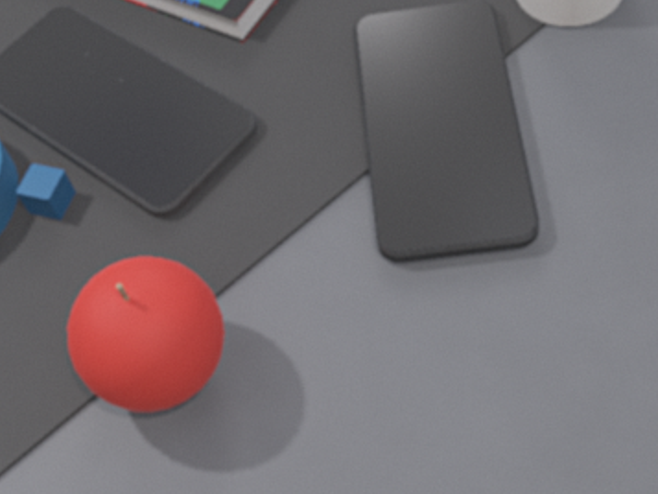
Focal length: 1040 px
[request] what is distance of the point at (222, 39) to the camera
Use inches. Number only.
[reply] 22.4
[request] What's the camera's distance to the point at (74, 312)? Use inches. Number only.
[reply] 16.7
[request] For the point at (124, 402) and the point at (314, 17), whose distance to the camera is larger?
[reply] point at (314, 17)
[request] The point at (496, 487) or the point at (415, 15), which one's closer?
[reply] point at (496, 487)
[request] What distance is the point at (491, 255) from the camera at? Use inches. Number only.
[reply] 18.7
